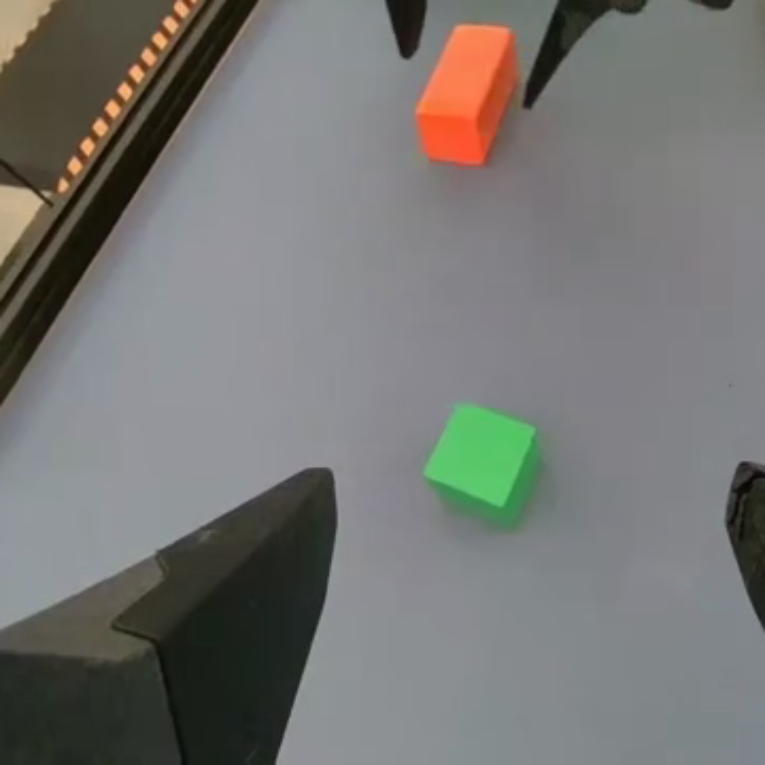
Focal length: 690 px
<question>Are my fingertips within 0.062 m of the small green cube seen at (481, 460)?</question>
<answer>no</answer>
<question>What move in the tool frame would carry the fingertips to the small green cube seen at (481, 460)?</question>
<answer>left by 0.006 m, then down by 0.045 m, then forward by 0.111 m</answer>
